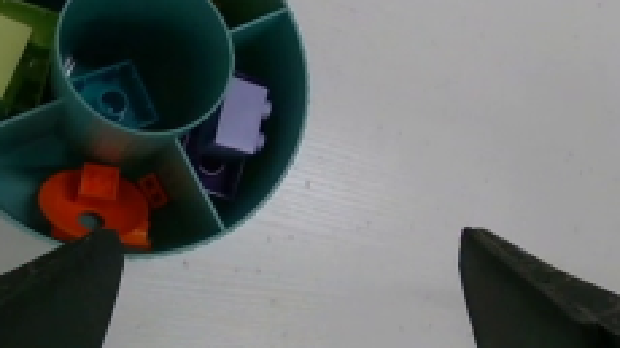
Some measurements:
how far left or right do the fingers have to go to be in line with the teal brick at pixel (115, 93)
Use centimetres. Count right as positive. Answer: -8.4
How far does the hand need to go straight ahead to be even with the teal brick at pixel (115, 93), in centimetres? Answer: 11.7
